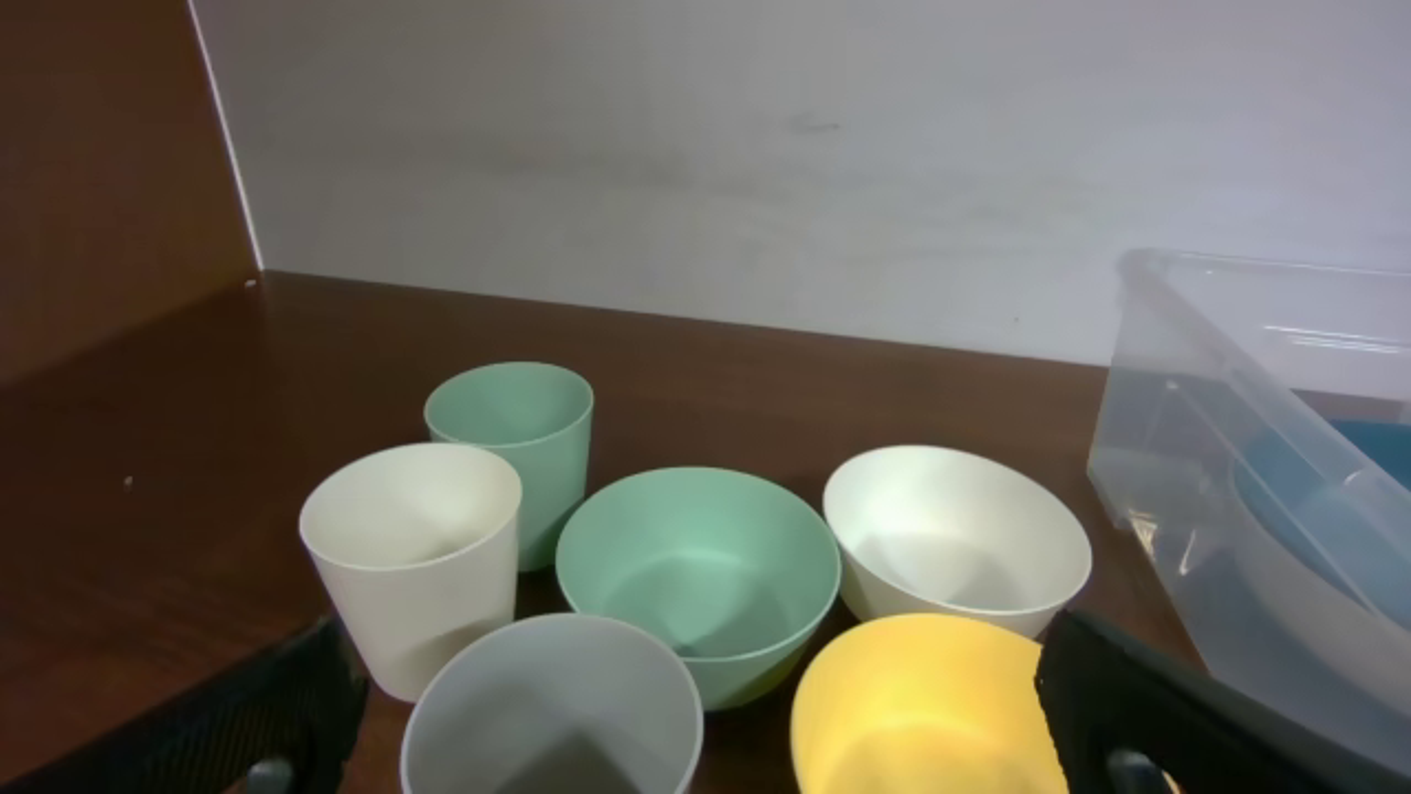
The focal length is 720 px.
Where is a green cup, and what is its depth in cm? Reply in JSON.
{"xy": [512, 409], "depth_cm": 37.3}
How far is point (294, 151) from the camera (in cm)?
64.9
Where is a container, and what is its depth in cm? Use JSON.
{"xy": [1251, 453], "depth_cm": 28.2}
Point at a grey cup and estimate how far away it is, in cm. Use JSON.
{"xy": [556, 713], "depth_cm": 23.1}
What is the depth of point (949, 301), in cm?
59.9
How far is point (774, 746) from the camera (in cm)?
28.0
